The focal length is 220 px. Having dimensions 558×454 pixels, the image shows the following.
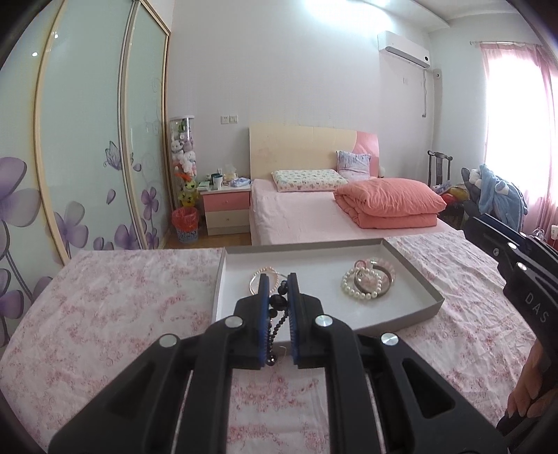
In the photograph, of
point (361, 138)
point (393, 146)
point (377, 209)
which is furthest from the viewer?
point (393, 146)

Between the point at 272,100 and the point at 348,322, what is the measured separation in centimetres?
220.4

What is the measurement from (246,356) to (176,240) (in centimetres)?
211.2

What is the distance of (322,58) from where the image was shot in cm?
177.3

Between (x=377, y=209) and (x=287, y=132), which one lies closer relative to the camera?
(x=377, y=209)

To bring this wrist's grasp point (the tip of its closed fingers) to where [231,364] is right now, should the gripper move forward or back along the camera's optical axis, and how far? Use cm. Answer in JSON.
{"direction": "back", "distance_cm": 7.1}

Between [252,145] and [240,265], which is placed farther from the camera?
[252,145]

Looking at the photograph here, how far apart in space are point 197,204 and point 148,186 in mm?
560

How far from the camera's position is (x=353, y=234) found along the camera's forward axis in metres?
1.165

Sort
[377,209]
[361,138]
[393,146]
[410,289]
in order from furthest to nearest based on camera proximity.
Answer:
[393,146] → [361,138] → [377,209] → [410,289]

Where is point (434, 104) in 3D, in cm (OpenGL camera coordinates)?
(230.0, 181.5, -213.0)

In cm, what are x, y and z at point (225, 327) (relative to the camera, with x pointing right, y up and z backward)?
(-1.9, -3.6, -7.0)

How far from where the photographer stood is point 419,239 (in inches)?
18.87

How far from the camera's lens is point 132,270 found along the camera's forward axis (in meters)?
0.349

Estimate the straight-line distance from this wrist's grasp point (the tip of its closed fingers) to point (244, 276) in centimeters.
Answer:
23.5

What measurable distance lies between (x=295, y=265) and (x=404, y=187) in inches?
47.27

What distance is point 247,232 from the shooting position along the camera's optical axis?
207.4cm

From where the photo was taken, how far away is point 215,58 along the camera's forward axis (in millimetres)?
1622

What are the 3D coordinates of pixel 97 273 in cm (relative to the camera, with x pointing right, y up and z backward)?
(-38.0, -9.7, -32.2)

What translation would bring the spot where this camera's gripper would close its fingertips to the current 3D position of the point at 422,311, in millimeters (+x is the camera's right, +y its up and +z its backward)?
(195, -78, -96)

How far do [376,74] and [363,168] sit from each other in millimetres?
1262

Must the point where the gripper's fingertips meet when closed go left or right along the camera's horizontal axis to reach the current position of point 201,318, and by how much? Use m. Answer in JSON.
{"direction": "left", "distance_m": 0.108}

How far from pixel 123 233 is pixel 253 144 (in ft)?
4.745

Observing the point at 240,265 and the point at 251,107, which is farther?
the point at 251,107

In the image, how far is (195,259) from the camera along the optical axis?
0.402 meters

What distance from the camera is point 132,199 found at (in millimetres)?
1264

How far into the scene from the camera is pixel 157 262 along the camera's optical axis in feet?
1.251
